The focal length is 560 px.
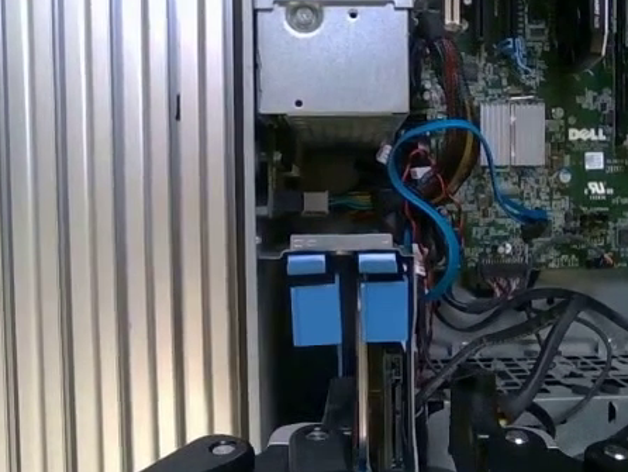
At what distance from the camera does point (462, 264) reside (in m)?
0.377

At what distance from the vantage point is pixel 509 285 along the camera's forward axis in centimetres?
37.5

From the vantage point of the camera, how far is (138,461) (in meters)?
0.395

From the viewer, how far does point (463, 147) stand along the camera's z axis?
12.29 inches

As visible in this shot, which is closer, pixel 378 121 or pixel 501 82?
pixel 378 121

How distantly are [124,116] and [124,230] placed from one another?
0.255 feet

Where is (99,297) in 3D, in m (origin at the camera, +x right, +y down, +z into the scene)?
(-0.146, 0.042, 0.392)

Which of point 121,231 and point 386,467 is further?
point 121,231

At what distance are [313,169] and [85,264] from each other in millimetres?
169

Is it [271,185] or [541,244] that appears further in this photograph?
[541,244]

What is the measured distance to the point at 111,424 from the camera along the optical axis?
0.394m

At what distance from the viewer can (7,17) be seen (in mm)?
386

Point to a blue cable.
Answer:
(438, 221)

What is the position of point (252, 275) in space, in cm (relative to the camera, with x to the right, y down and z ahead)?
(-2.5, 1.6, 23.2)

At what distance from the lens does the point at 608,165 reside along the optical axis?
37.4 centimetres

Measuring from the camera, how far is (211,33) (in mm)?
385

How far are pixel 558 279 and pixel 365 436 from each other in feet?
0.699

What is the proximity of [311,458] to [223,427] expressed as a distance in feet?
1.044
